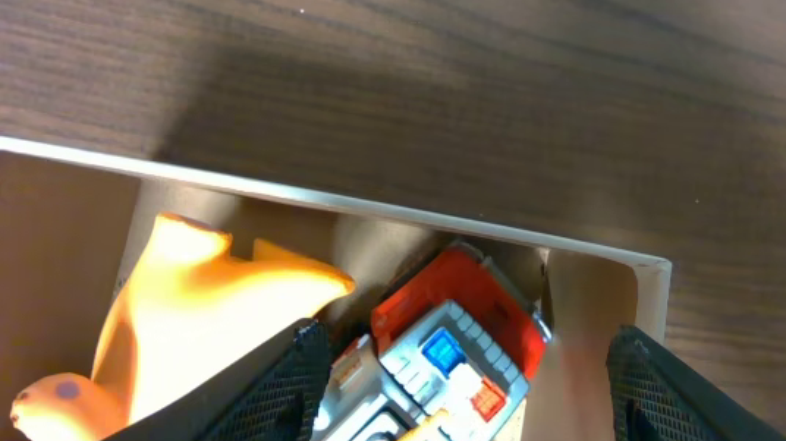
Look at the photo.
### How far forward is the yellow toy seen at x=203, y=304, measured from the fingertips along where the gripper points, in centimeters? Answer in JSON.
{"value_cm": 4.7}

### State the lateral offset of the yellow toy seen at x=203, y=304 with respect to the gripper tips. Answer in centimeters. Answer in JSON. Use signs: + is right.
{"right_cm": -8.3}

